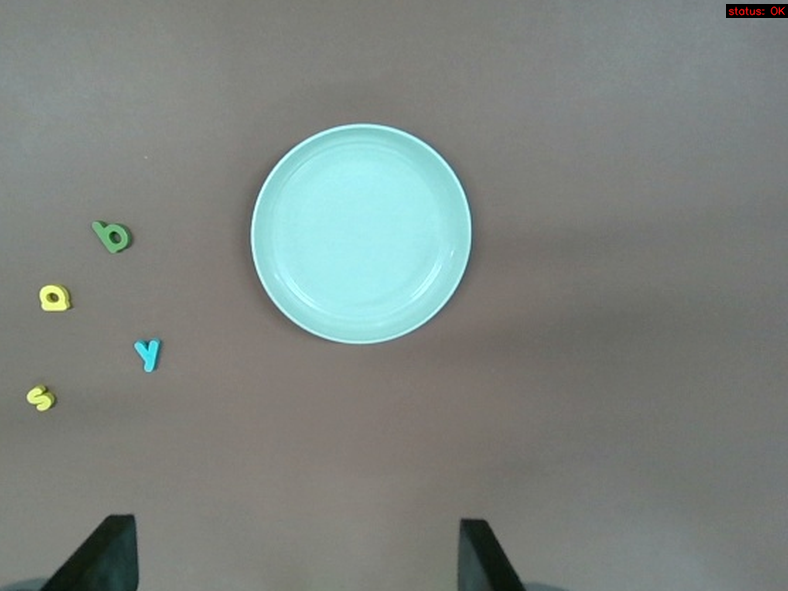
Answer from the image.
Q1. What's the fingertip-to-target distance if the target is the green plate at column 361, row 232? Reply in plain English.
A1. Distance from the claw tips to the green plate at column 361, row 232 is estimated at 383 mm.

